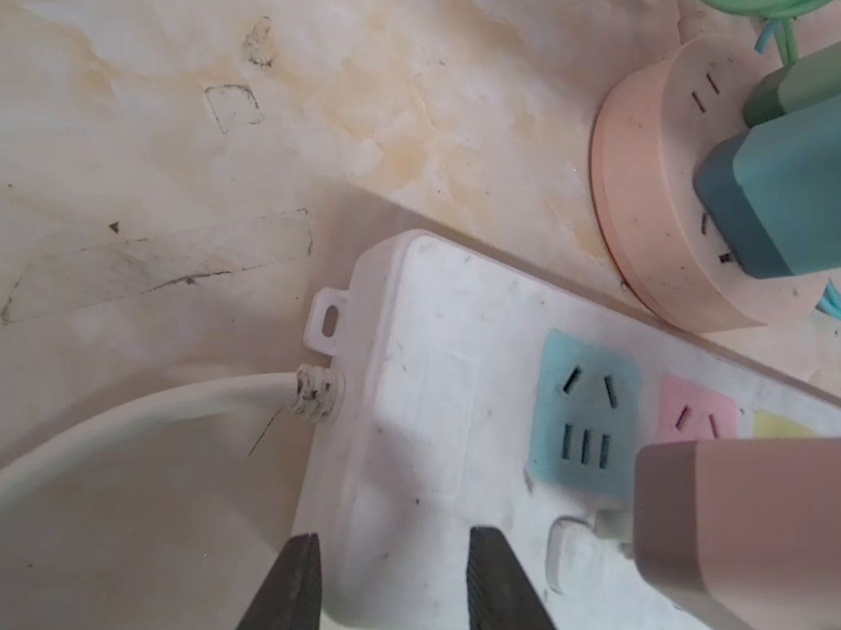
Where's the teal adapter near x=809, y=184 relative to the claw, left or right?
Right
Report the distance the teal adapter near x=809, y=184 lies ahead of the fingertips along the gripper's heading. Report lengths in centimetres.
7.5 centimetres
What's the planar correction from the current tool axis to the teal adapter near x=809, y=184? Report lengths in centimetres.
Right 11.7 centimetres; up 4.1 centimetres
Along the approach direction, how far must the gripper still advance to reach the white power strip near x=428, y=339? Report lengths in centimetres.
3.6 centimetres
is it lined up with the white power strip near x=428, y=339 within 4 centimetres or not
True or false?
True
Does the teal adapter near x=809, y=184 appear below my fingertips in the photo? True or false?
False
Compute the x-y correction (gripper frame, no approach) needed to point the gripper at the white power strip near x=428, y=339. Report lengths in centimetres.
Right 1.0 centimetres; up 2.2 centimetres
